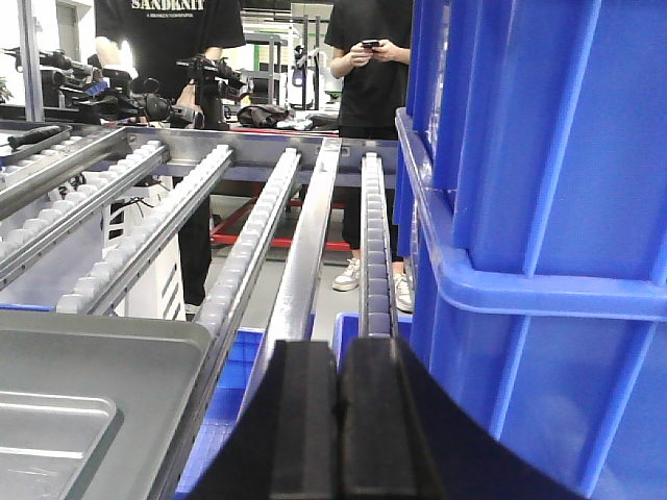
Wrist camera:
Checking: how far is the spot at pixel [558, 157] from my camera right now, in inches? 9.3 in
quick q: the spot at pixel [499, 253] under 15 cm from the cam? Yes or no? no
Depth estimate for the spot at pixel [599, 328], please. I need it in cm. 26.5 cm
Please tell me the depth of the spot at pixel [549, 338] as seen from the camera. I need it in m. 0.267 m
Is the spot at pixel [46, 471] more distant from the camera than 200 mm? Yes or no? yes
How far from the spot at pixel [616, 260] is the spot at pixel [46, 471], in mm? 367 mm
